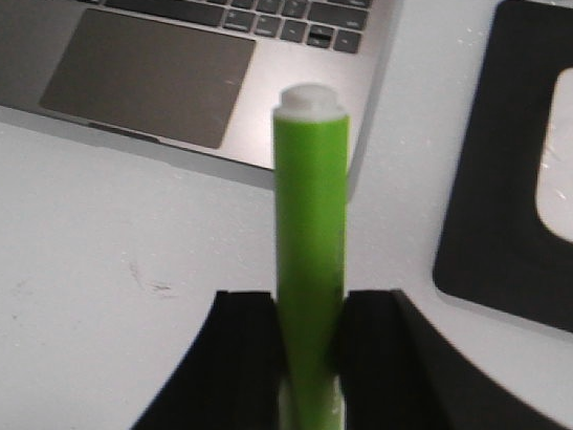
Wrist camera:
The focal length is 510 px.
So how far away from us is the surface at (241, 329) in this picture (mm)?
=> 100 mm
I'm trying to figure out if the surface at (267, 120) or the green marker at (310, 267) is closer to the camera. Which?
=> the green marker at (310, 267)
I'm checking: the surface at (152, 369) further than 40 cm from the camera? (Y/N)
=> N
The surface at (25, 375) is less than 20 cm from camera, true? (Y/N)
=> N
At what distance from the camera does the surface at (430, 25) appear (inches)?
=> 13.8 in
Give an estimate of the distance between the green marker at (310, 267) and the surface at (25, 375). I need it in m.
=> 0.278 m
